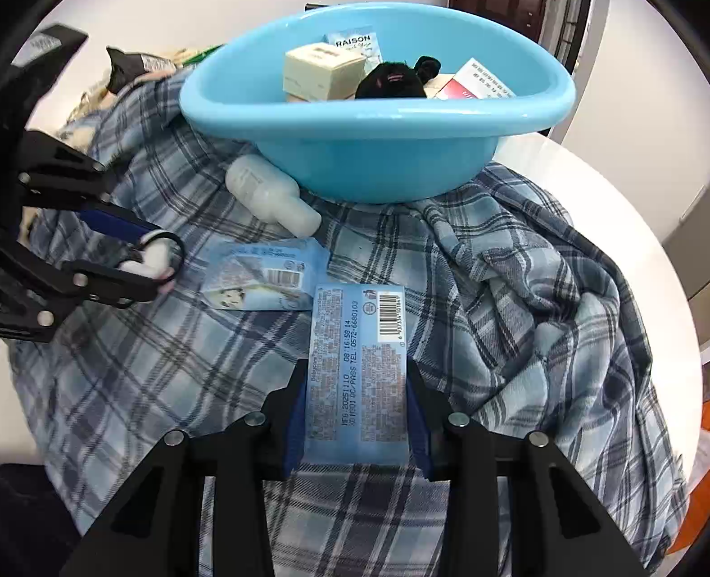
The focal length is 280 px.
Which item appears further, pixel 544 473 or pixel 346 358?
pixel 346 358

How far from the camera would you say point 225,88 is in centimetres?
15.2

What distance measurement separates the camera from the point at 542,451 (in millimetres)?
55

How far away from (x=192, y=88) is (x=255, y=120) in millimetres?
107

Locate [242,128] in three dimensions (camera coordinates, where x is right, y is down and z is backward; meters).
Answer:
(-0.041, -0.059, -0.083)

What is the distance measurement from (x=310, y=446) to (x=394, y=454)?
0.04 meters

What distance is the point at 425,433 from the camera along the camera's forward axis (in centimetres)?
7.3

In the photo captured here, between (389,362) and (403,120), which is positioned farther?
(389,362)

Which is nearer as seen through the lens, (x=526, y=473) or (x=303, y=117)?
(x=526, y=473)

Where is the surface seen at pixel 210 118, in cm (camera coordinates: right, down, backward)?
(-6.2, -7.4, -9.1)

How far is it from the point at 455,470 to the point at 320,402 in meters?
0.06

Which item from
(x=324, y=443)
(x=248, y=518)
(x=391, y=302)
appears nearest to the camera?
(x=248, y=518)

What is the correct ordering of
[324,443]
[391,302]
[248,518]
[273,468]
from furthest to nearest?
[391,302], [324,443], [273,468], [248,518]

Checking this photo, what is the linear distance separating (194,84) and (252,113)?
110 millimetres

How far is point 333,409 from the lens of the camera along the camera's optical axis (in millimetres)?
97

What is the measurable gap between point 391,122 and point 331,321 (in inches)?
3.09

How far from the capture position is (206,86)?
5.17 inches

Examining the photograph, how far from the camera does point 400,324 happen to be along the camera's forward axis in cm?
11.5

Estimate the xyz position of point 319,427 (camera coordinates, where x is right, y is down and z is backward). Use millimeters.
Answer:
(-14, 55, -99)

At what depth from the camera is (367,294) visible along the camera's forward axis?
0.394 feet

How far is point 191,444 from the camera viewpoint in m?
0.06

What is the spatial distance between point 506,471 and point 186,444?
9.2cm

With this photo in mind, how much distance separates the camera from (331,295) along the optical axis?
119 mm
